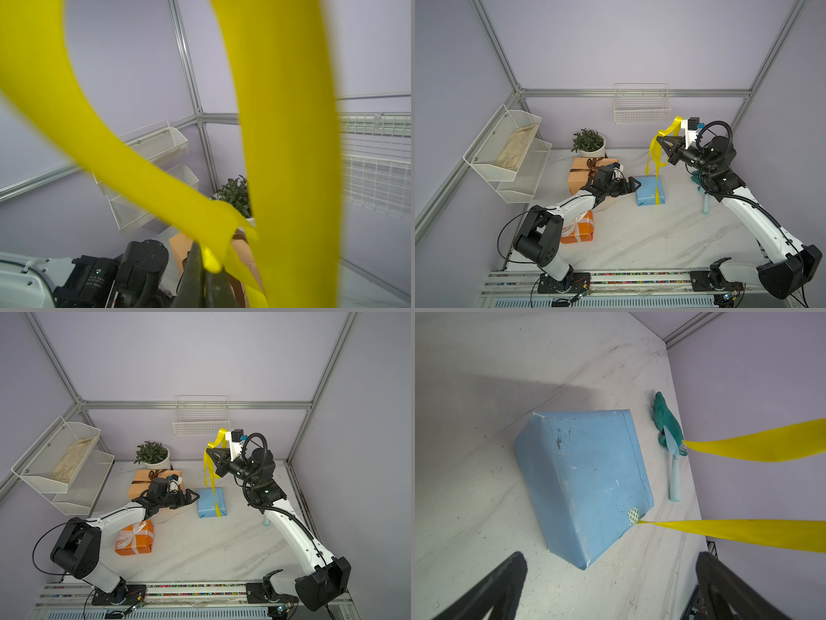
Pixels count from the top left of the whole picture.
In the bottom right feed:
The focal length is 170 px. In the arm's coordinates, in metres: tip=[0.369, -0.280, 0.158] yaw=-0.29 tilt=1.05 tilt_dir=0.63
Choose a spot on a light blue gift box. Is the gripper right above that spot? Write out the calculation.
Light blue gift box: at (584, 482)
Where the gripper would land: (520, 542)
Gap right in the image ≈ 0.022 m
Gap up in the image ≈ 0.052 m
Image right, in the arm's axes = (cos(yaw), sin(yaw)) = (cos(-0.29), sin(-0.29)) = (0.958, -0.286)
Image up, in the arm's axes = (-sin(yaw), cos(yaw)) = (0.286, 0.958)
Move = gap right × image right + gap up × image up = 0.022 × (0.958, -0.286) + 0.052 × (0.286, 0.958) = (0.036, 0.044) m
Goal = tip + move = (0.369, -0.280) + (0.036, 0.044) = (0.405, -0.236) m
Length of the move = √(0.036² + 0.044²) = 0.057 m
Lined up (within 0.02 m)? 0.057 ≥ 0.02, so no
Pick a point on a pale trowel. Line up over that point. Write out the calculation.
Pale trowel: at (674, 477)
Where the gripper would land: (520, 542)
Gap right in the image ≈ 0.352 m
Gap up in the image ≈ 0.121 m
Image right, in the arm's axes = (cos(yaw), sin(yaw)) = (cos(-0.29), sin(-0.29)) = (0.958, -0.286)
Image up, in the arm's axes = (-sin(yaw), cos(yaw)) = (0.286, 0.958)
Move = gap right × image right + gap up × image up = 0.352 × (0.958, -0.286) + 0.121 × (0.286, 0.958) = (0.372, 0.015) m
Goal = tip + move = (0.369, -0.280) + (0.372, 0.015) = (0.741, -0.265) m
Length of the move = √(0.372² + 0.015²) = 0.372 m
Lined up before moving (within 0.02 m)? 0.372 ≥ 0.02, so no
